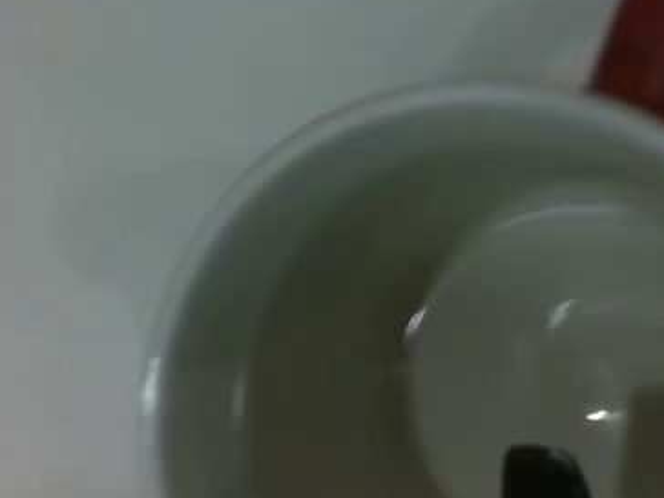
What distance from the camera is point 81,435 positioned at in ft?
0.617

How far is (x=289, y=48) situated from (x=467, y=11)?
0.030 meters

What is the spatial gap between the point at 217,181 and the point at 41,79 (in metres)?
0.039

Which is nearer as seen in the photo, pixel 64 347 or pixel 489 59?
pixel 489 59

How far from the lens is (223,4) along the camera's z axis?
0.601 ft

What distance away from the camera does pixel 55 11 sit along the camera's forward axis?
194mm

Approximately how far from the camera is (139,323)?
0.608 ft

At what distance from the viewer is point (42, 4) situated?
0.640 feet

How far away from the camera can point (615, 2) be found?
0.530 feet

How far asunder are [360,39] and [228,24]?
0.023m

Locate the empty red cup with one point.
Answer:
[331,376]

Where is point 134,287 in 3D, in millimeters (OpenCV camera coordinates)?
(-33, 6, 186)

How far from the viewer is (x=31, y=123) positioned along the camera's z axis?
19.5 cm

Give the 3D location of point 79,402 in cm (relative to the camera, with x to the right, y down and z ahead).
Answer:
(-4.2, 2.6, 18.8)

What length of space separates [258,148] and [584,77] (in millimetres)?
52

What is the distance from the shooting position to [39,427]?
19.1 cm
